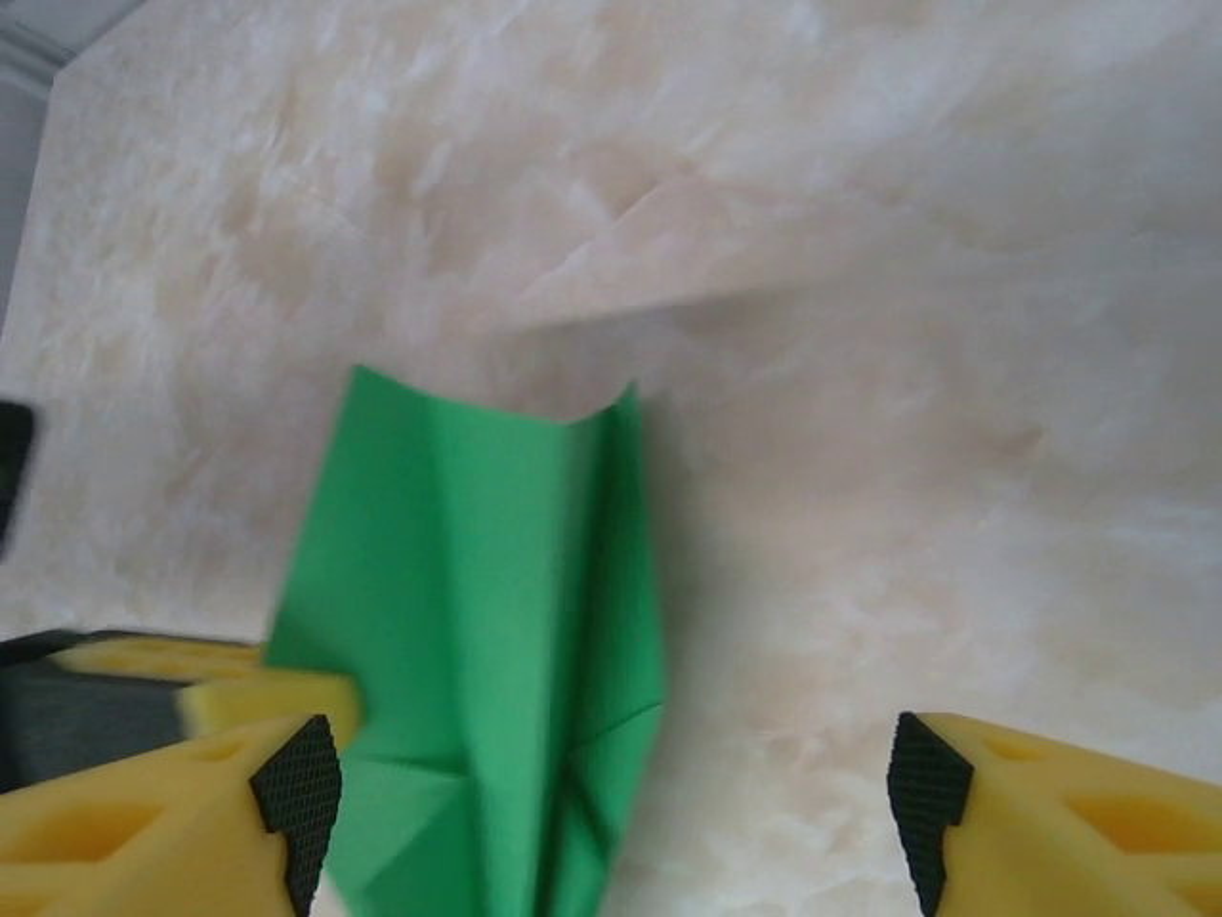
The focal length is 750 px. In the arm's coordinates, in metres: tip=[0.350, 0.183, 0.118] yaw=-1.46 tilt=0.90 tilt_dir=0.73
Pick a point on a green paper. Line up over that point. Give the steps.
Green paper: at (472, 572)
Where the gripper would land: (875, 703)
Error right in the picture ≈ -0.081 m
Error up in the picture ≈ 0.032 m
Picture right, in the arm's axes = (cos(yaw), sin(yaw)) = (cos(-1.46), sin(-1.46)) = (0.111, -0.994)
Picture up, in the arm's axes = (-sin(yaw), cos(yaw)) = (0.994, 0.111)
Move = error right × picture right + error up × picture up = -0.081 × (0.111, -0.994) + 0.032 × (0.994, 0.111) = (0.023, 0.084) m
Goal = tip + move = (0.350, 0.183) + (0.023, 0.084) = (0.373, 0.267) m
Length of the move = √(0.023² + 0.084²) = 0.087 m
Lined up already (within 0.02 m)? 0.087 ≥ 0.02, so no
